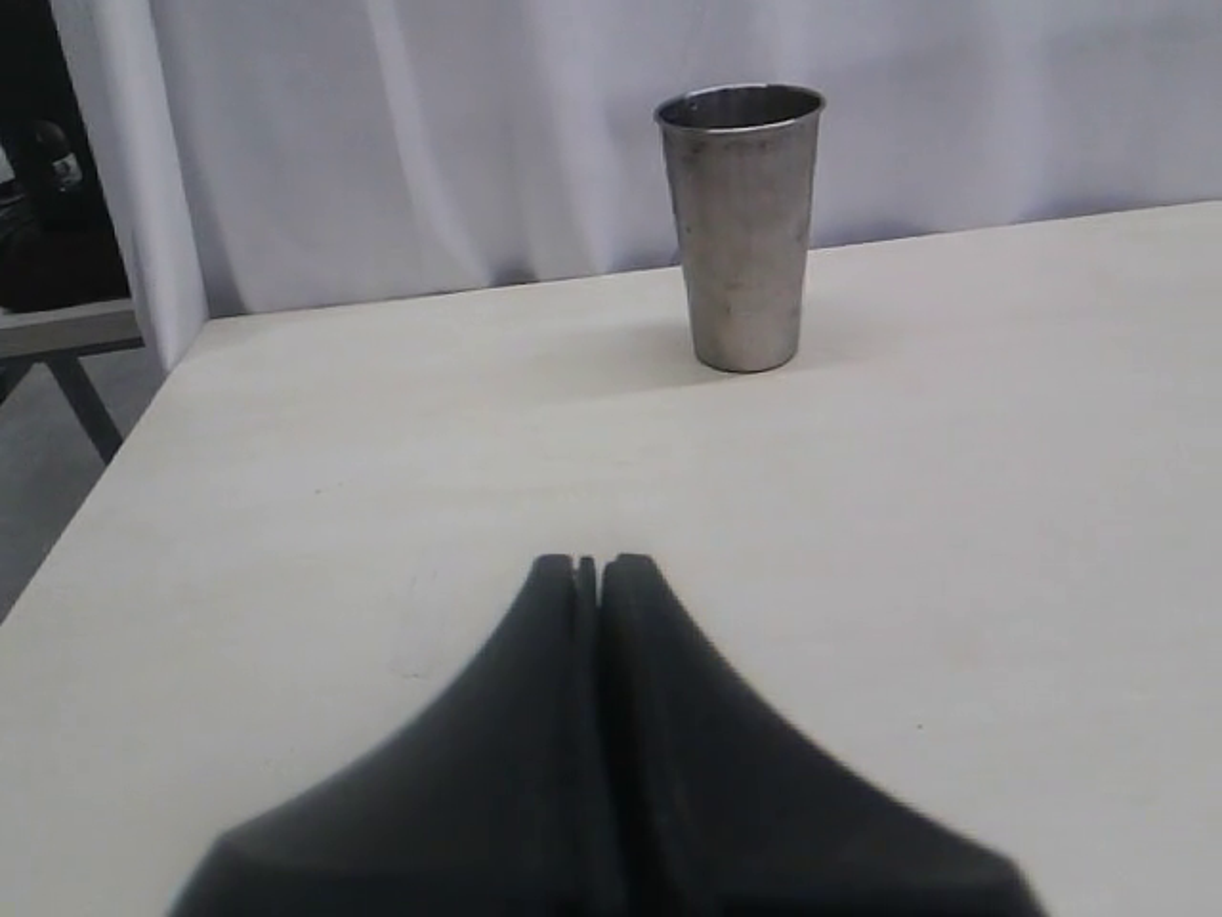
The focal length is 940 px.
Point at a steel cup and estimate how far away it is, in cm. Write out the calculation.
Pixel: (743, 218)
Edges: (739, 86), (739, 371)
Size in the image = 371 − 86 = 285 px
Physical size ≈ 15.8 cm
Depth = focal length × physical size / size in the image = 940 × 15.8 / 285 = 52.1 cm
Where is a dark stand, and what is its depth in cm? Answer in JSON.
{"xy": [58, 325], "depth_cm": 78.0}
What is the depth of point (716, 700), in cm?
8.1
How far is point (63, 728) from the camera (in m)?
0.372
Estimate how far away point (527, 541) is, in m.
0.436
